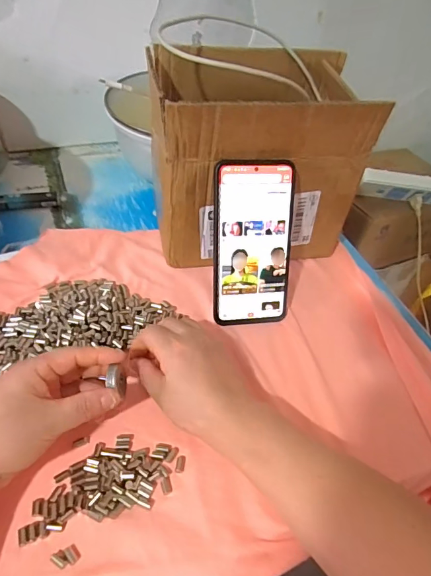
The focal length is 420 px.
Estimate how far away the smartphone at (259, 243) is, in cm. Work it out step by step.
Edge pixels: (255, 160), (251, 323)
True size across the view: about 16.1 cm
Apparent size = sqrt((255 - 251)^2 + (323 - 160)^2) = 163 px
Distance = focal length * true size / apparent size = 420 * 16.1 / 163 = 41.5 cm
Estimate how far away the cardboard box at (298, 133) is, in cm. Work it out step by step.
Edge pixels: (150, 104), (393, 104)
True size across the view: about 26.7 cm
Apparent size = 393 - 150 = 243 px
Distance = focal length * true size / apparent size = 420 * 26.7 / 243 = 46.1 cm
